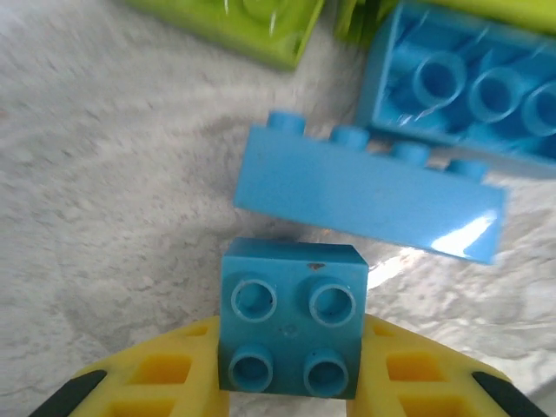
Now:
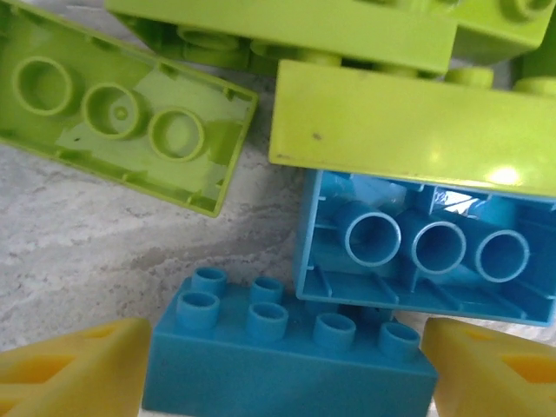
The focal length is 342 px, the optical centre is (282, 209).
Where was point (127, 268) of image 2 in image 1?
[197, 134]
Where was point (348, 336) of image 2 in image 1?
[423, 154]
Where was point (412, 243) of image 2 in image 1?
[472, 87]
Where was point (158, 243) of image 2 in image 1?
[229, 111]
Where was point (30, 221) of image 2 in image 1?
[112, 83]
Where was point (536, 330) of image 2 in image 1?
out of view
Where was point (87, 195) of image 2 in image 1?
[168, 61]
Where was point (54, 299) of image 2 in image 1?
[123, 161]
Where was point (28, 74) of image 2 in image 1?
out of view
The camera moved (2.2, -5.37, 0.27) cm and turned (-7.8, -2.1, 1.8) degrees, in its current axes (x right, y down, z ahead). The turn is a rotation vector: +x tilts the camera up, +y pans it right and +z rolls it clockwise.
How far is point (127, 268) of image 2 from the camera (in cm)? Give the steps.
In image 1: (197, 134)
Lens distortion: small
Without the rotation = (197, 134) rotated by (7.8, 2.1, -1.8) degrees = (204, 87)
Disparity in y = 87 − 268 = -181 px
Pixels from centre = 87 − 209 = -122 px
Depth = (focal length × move down − pixels from centre × move ahead) ÷ disparity = (342 × (-5.37) − (-122) × 0.27) ÷ (-181) = (-1836.54 − (-32.94)) ÷ (-181) = -1803.6 ÷ (-181) = 10.0 cm
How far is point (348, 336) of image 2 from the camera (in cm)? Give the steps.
In image 1: (423, 154)
Lens distortion: small
Without the rotation = (423, 154) rotated by (7.8, 2.1, -1.8) degrees = (440, 99)
Disparity in y = 99 − 336 = -237 px
Pixels from centre = 99 − 209 = -110 px
Depth = (focal length × move down − pixels from centre × move ahead) ÷ disparity = (342 × (-5.37) − (-110) × 0.27) ÷ (-237) = (-1836.54 − (-29.7)) ÷ (-237) = -1806.84 ÷ (-237) = 7.6 cm
